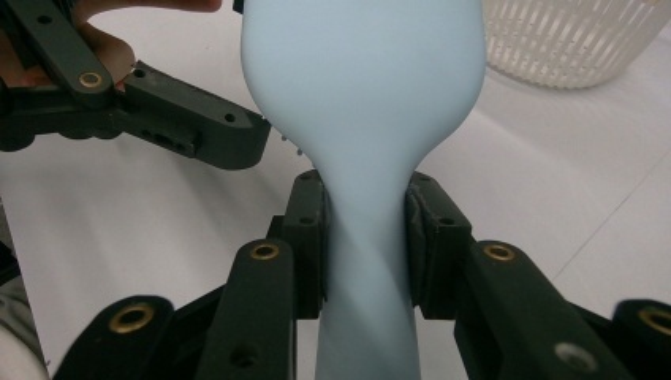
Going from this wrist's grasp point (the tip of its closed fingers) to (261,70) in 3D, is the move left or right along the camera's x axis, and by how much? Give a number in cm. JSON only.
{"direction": "left", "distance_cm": 2.6}

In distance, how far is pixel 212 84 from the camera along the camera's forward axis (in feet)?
0.87

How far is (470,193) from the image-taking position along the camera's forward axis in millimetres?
196

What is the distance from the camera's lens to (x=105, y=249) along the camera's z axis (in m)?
0.19

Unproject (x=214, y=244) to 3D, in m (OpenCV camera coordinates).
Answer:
(-0.065, 0.030, 0.186)

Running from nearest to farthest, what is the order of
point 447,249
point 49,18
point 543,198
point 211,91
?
1. point 447,249
2. point 49,18
3. point 543,198
4. point 211,91

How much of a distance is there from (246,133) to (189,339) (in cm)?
6.1

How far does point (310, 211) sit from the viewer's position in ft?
0.26

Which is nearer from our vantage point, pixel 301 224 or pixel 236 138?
pixel 301 224

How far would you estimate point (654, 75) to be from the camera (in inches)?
9.65

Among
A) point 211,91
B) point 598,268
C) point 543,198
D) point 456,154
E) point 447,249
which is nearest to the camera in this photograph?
point 447,249

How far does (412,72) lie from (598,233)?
0.539 ft

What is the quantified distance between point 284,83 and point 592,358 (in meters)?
0.07

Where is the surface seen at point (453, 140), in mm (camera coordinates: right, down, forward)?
(76, -32, 220)

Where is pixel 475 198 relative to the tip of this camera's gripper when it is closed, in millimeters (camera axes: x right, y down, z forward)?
(71, -2, 82)

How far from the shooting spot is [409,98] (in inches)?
3.17

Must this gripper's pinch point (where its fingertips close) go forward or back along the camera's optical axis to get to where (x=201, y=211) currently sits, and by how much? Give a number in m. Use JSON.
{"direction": "forward", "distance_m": 0.086}

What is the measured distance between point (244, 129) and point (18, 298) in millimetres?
180

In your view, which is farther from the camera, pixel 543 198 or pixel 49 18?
pixel 543 198

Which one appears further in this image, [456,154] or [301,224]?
[456,154]

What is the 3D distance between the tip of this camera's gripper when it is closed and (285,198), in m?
0.10

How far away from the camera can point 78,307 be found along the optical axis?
0.557 feet

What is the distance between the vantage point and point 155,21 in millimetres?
322

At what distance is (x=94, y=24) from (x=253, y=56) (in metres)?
0.34

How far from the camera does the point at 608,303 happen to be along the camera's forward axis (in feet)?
0.52

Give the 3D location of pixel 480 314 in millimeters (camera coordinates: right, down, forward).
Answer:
(27, 23, 64)
